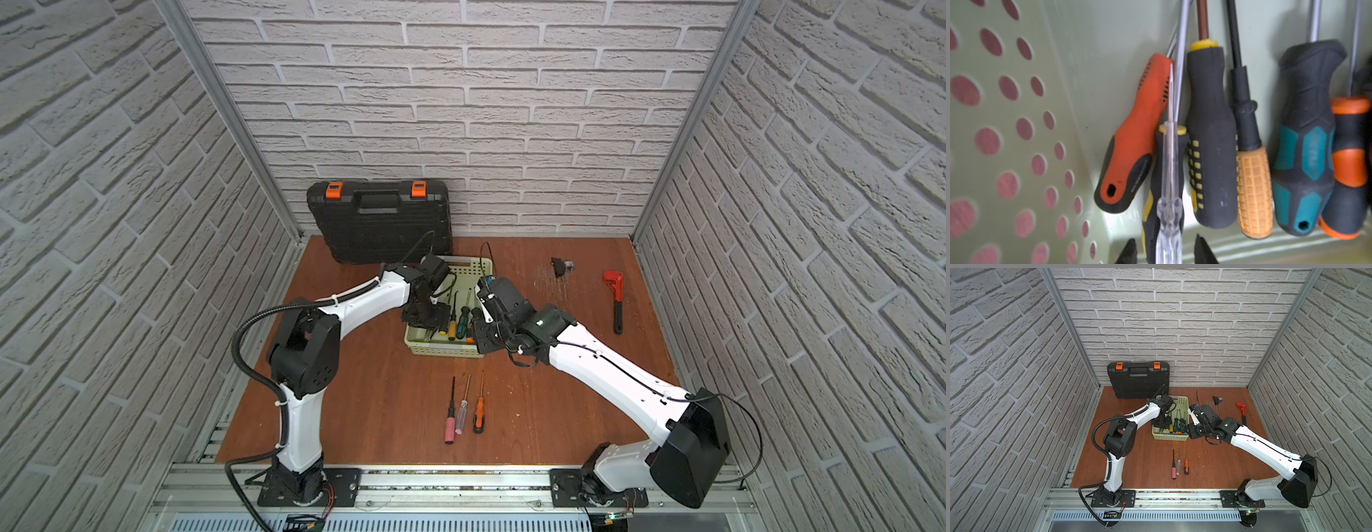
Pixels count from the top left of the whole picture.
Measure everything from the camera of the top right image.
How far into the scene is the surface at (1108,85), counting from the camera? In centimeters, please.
The camera is 11.2 centimeters from the surface at (1108,85).
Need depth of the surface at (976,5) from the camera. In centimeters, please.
It's roughly 7.0 centimeters from the lens.
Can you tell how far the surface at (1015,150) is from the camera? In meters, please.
It's roughly 0.077 meters from the lens.
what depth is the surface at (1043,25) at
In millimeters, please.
Around 102 millimeters.
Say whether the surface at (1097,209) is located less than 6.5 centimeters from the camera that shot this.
No.
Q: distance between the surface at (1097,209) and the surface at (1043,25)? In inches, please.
Somewhere around 4.3 inches.
